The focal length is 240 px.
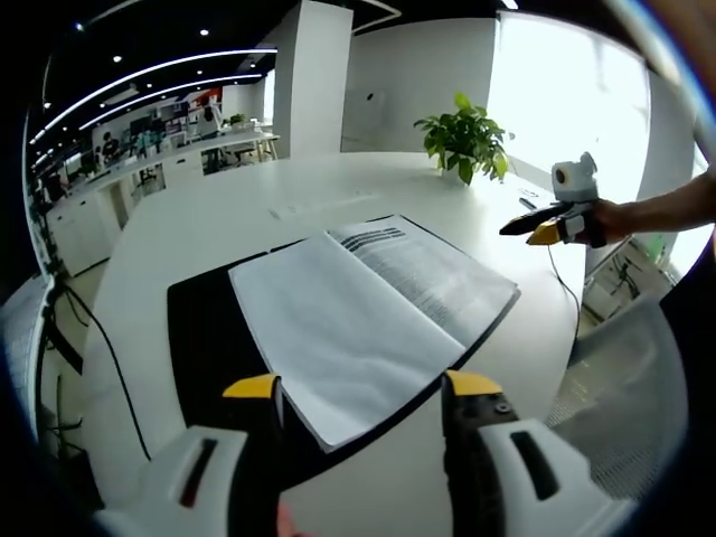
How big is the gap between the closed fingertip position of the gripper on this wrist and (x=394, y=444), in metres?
0.109

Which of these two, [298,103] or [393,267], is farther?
[298,103]

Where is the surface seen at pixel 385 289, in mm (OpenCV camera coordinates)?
(32, 27, 309)

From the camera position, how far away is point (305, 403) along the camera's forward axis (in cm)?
18.7

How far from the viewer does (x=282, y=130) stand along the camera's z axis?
242.3 centimetres

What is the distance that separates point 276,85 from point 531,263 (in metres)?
3.243

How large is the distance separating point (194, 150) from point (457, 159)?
7.228 feet

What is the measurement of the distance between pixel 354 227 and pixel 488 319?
28.1 centimetres

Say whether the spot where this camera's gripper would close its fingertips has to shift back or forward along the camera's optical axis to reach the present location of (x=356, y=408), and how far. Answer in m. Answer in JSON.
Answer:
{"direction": "forward", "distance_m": 0.071}

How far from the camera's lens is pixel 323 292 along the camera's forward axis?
0.302m

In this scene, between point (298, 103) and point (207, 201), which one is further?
point (298, 103)

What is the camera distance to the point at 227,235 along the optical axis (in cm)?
40.6

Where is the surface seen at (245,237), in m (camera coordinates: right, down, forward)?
(-0.217, -0.059, 0.404)

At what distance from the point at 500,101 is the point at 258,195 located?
256.7 centimetres

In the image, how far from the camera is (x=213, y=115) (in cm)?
294.2

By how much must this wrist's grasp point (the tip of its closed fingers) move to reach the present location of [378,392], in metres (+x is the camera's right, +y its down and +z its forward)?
(0.013, 0.058, 0.085)

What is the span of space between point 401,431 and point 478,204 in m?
0.708

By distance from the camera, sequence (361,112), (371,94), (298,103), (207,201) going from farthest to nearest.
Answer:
1. (361,112)
2. (371,94)
3. (298,103)
4. (207,201)

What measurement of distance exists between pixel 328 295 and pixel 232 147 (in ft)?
13.618

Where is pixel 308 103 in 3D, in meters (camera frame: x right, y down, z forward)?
(-0.620, -1.943, 2.225)

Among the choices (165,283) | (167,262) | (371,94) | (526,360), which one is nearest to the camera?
(526,360)

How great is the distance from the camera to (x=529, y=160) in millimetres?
1732

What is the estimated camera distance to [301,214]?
493 millimetres

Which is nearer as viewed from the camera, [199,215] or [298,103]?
[199,215]

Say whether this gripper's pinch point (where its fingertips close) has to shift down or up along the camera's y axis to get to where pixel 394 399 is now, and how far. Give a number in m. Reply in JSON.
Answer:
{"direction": "down", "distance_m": 0.064}

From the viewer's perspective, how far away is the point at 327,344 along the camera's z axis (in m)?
0.241

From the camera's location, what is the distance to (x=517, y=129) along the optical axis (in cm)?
168.5
